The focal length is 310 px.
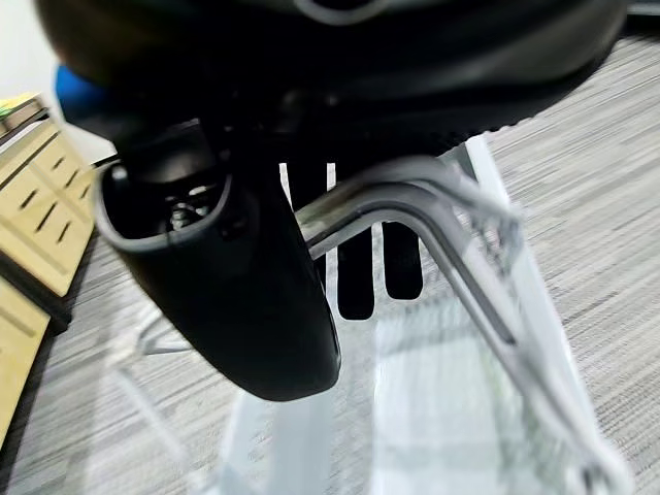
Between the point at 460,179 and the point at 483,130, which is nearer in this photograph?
the point at 483,130

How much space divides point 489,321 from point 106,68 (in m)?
0.12

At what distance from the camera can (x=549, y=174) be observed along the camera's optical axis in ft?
3.66

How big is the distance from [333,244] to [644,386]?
31.03 inches

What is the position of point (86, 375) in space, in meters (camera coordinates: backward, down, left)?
(-1.094, 0.413, 0.854)

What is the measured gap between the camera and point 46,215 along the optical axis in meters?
1.39

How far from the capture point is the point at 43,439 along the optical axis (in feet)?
3.06

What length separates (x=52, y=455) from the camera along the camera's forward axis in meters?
0.88

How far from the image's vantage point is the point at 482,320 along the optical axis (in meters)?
0.11

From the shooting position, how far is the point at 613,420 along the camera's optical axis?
558 millimetres

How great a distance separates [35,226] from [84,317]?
42.3cm

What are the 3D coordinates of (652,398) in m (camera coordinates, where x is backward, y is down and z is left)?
(-0.552, 0.253, -0.582)

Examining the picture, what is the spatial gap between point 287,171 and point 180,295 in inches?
2.07

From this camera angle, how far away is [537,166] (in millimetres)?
1176

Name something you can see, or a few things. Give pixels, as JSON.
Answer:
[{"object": "metal handles", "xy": [413, 210]}]

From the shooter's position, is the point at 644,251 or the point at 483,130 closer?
the point at 483,130

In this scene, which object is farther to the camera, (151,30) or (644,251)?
(644,251)

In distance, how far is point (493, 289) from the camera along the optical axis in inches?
4.17
